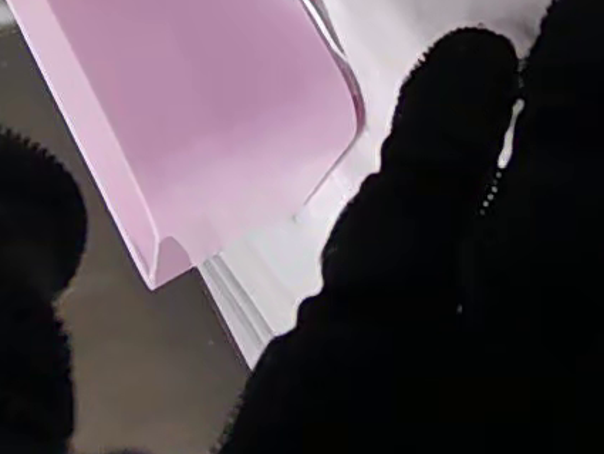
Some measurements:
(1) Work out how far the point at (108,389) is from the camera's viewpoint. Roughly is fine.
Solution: 0.56 m from the camera.
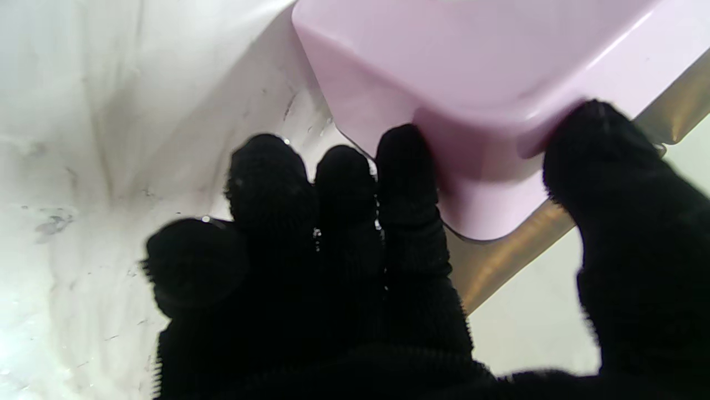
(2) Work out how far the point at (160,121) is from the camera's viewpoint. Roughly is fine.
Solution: 0.13 m from the camera.
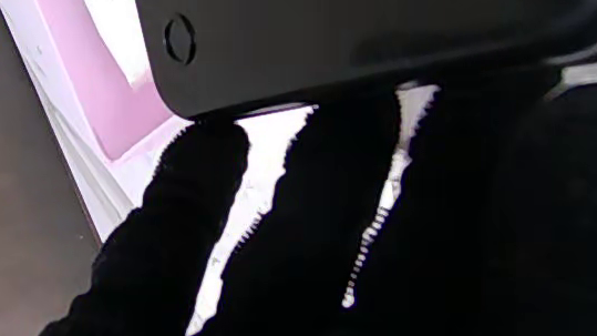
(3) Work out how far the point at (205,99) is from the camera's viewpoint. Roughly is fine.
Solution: 0.11 m from the camera.
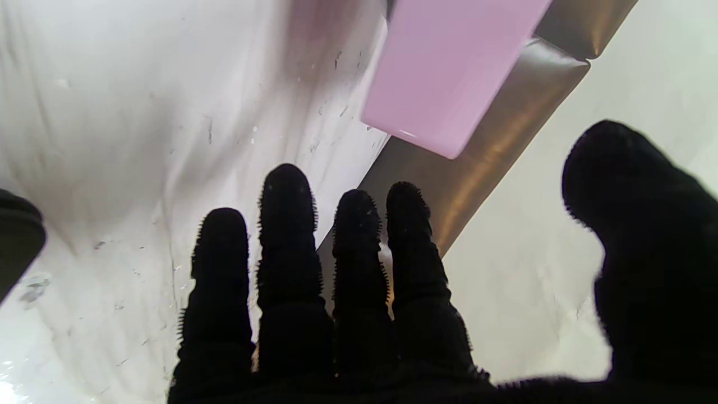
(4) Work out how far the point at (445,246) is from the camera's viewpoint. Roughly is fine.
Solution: 0.50 m from the camera.
